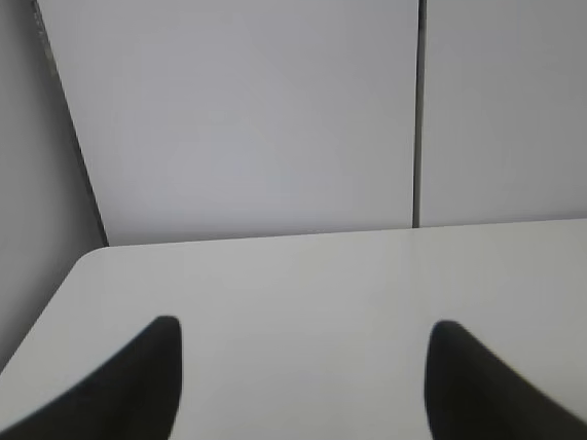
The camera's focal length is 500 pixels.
Distance of the point at column 160, row 93 from the lens? Use millimetres. Number only.
Answer:
568
What is the true 3D distance from the point at column 551, row 218 to the point at column 435, row 204? Use millimetres. Number only.
Answer:
146
Give me the range from the camera to the point at column 435, row 204. Use millimetres. Number only.
Answer:
621
